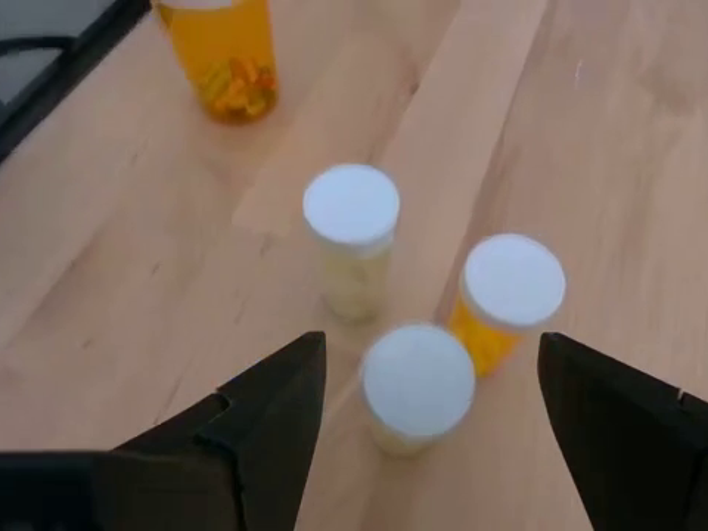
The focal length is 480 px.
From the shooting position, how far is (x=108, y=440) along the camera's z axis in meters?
0.163

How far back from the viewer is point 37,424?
166 millimetres

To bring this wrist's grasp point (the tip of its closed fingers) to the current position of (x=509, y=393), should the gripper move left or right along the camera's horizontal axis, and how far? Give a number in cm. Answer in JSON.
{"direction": "right", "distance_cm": 3.6}

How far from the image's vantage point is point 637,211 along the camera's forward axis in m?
0.199

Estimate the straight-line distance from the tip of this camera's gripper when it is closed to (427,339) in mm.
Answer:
6

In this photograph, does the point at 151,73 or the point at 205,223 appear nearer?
the point at 205,223

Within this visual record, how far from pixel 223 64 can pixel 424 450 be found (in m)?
0.169

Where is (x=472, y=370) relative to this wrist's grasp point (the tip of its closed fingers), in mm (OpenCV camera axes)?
(8, 6, 2)

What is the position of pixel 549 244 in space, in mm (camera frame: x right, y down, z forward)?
(82, -9, 193)

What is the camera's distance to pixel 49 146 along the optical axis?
0.723 feet

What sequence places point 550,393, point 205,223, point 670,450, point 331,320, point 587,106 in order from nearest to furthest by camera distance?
1. point 670,450
2. point 550,393
3. point 331,320
4. point 205,223
5. point 587,106

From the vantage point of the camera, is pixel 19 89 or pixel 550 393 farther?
pixel 19 89

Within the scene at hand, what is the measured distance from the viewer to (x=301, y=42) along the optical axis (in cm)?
24.9

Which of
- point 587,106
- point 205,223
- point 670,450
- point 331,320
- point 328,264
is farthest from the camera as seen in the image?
point 587,106

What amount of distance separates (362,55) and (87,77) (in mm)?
133

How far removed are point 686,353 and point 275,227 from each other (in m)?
0.169

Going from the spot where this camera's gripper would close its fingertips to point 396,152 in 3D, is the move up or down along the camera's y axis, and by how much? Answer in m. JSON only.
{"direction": "up", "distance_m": 0.070}

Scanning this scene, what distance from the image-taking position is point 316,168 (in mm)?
212

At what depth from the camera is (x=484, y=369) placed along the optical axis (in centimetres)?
16.0

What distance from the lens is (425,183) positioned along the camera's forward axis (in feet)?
0.681

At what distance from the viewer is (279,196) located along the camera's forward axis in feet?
0.675

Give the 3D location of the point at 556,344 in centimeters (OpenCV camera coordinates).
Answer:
(4.2, 1.6, 9.5)

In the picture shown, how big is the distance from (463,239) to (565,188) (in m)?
0.056

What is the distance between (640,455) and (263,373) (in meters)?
0.061

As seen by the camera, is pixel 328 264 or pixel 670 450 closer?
pixel 670 450

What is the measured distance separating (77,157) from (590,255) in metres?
0.224

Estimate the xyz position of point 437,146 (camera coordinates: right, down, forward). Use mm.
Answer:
(39, -55, 217)
